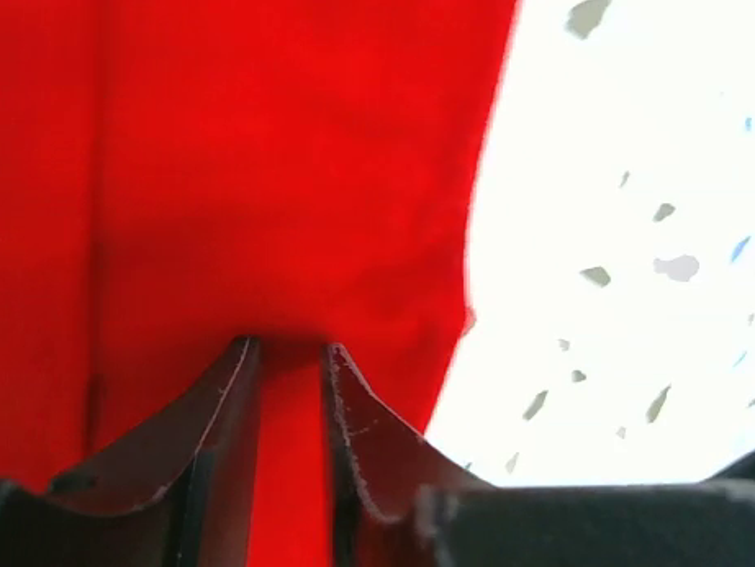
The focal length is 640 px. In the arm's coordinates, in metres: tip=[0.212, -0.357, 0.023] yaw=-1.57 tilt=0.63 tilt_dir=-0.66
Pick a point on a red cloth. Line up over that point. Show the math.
Red cloth: pixel (133, 110)
Where the gripper would land: (281, 345)
Error right in the picture: about -0.029 m
Error up in the picture: about 0.056 m
Picture right, in the arm's axes = (cos(yaw), sin(yaw)) = (cos(-1.57), sin(-1.57)) = (0.001, -1.000)
Picture up, in the arm's axes = (-sin(yaw), cos(yaw)) = (1.000, 0.001)
Move = error right * picture right + error up * picture up = -0.029 * (0.001, -1.000) + 0.056 * (1.000, 0.001) = (0.056, 0.029) m
Target = tip + move = (0.212, -0.357) + (0.056, 0.029) = (0.268, -0.328) m
Distance to move = sqrt(0.056^2 + 0.029^2) = 0.063 m
Lined up before the move (within 0.02 m)? 0.063 >= 0.02, so no
